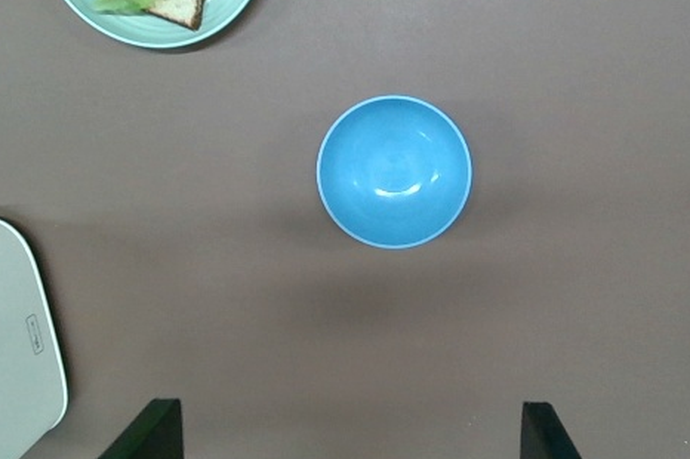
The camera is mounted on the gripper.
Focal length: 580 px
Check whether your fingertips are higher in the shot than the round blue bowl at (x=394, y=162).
no
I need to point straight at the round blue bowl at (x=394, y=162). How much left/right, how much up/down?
right by 1.3cm; up by 6.2cm
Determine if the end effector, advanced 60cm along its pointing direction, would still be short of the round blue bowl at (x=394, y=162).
no
